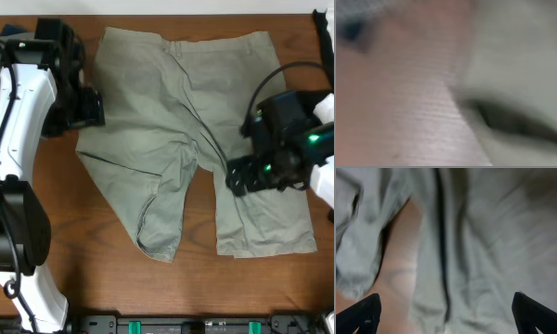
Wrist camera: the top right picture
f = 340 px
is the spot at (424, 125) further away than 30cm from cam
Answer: no
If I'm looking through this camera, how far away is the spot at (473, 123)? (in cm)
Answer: about 21.8cm
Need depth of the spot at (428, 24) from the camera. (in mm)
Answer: about 203mm
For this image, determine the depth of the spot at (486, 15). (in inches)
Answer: about 7.7in
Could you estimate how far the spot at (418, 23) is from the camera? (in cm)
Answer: about 20.4cm
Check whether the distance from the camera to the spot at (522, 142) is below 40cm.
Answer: yes
